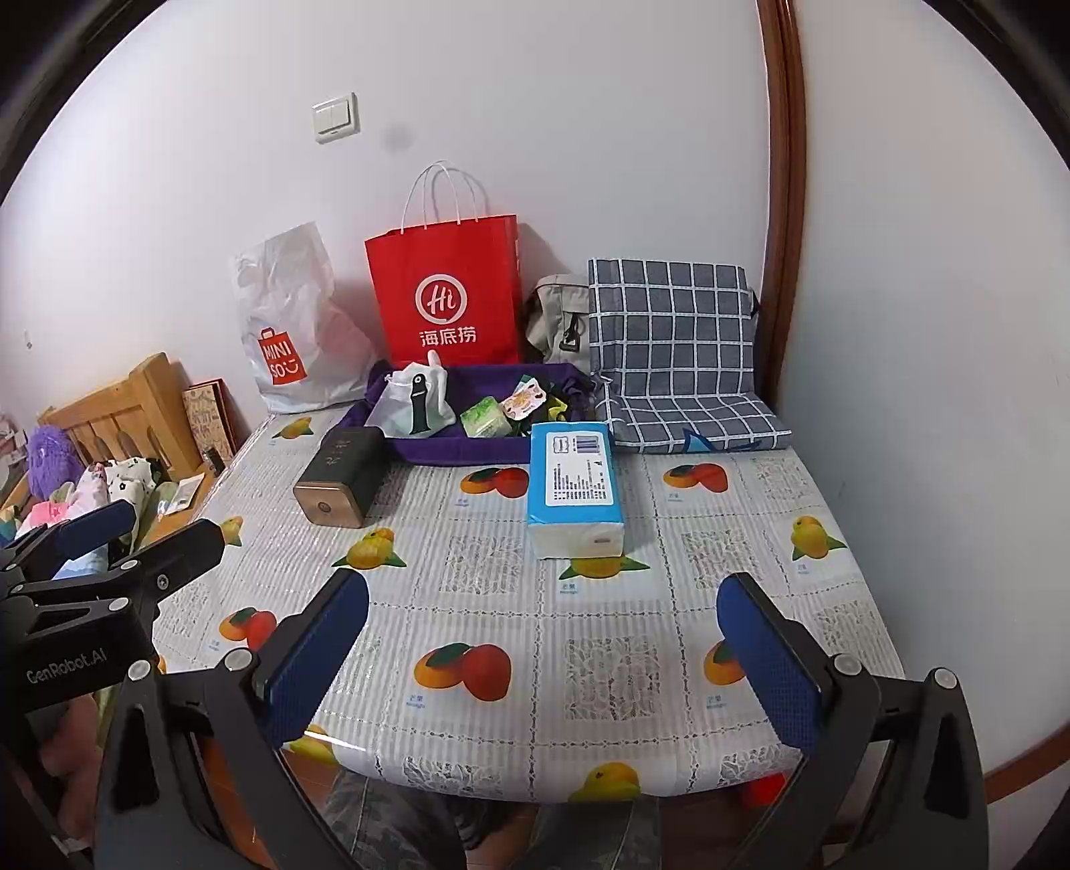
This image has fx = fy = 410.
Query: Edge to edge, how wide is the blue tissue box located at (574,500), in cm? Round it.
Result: 9
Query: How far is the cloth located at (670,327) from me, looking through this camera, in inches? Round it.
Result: 23
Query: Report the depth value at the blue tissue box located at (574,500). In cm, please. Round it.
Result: 39
